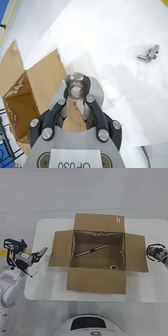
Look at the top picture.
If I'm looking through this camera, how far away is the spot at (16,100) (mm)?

390 millimetres

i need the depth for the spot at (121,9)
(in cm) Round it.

22 centimetres

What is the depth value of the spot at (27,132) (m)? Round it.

0.38 metres

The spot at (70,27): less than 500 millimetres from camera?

yes

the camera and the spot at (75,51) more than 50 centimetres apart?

no

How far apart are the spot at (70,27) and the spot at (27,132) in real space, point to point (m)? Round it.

0.56 metres

